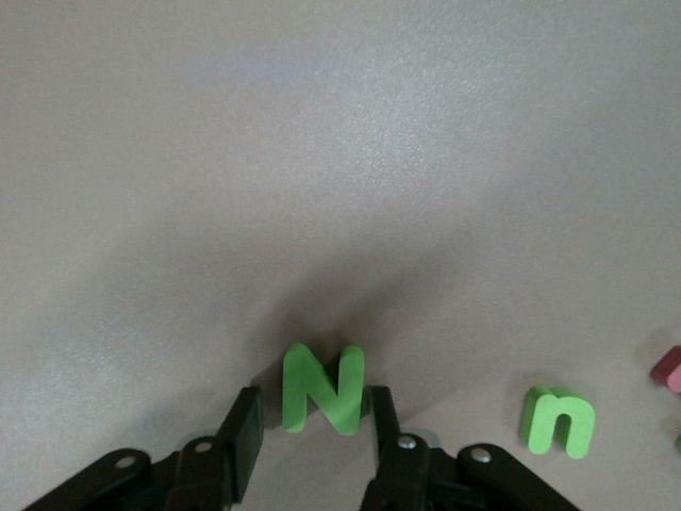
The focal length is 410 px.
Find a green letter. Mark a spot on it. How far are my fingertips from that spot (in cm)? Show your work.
Where the fingertips would meet: at (315, 407), depth ≈ 16.4 cm
Green letter: at (305, 378), depth ≈ 14.8 cm
Forward = object depth − fingertip depth = 14.8 − 16.4 = -1.6 cm
Right of the fingertips ≈ -0.2 cm
Down from the fingertips ≈ -1.6 cm
Distance = √(forward² + right² + down²) = √((-1.6)² + (-0.2)² + (-1.6)²) = 2.3 cm
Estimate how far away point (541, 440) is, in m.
0.15
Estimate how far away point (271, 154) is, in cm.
14.5
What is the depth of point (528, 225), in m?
0.15
